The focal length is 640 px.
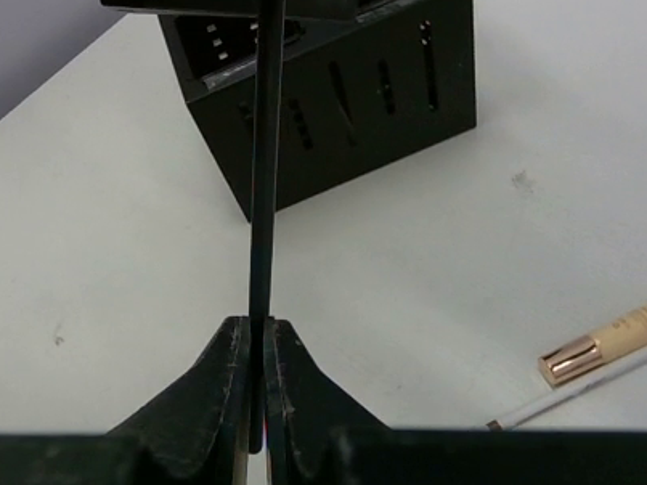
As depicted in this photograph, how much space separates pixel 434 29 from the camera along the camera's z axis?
0.403 meters

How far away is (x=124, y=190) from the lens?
53.5cm

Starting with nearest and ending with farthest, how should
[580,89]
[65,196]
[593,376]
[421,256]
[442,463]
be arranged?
[442,463] → [593,376] → [421,256] → [580,89] → [65,196]

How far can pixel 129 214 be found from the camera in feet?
1.697

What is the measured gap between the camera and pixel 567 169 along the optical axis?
0.452m

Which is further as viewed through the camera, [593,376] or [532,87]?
[532,87]

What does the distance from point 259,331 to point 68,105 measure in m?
0.560

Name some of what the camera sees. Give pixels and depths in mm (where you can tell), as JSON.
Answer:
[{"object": "beige tube", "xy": [646, 330], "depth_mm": 364}, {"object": "thin black brush", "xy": [267, 150]}, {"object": "white pencil", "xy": [583, 387], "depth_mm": 363}, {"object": "black mesh box", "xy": [326, 93]}]

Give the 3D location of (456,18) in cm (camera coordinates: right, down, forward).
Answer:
(8.2, -13.9, 40.2)

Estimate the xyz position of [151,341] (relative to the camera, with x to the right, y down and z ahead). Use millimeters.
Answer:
(-123, 71, 442)

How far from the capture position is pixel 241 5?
0.146m

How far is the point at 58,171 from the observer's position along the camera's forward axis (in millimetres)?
568

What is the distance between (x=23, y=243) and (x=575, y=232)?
433 mm

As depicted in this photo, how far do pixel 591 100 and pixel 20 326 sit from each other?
18.31 inches

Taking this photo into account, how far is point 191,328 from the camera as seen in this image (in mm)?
442

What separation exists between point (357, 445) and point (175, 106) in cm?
57.6

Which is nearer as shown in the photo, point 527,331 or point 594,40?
point 527,331

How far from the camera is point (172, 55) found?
0.410m
